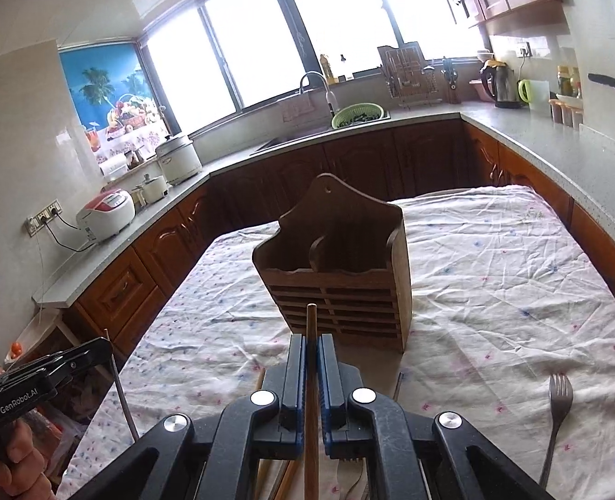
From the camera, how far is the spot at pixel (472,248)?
38.7cm
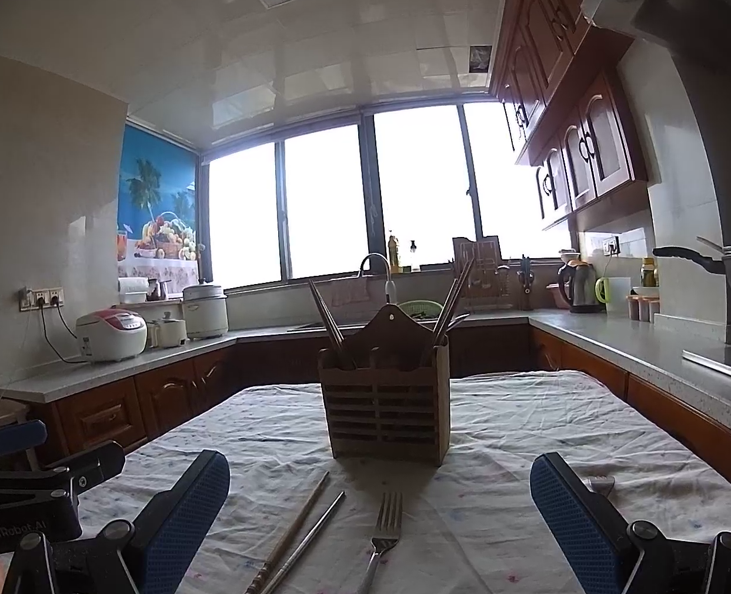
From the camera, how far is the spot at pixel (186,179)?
246.3cm
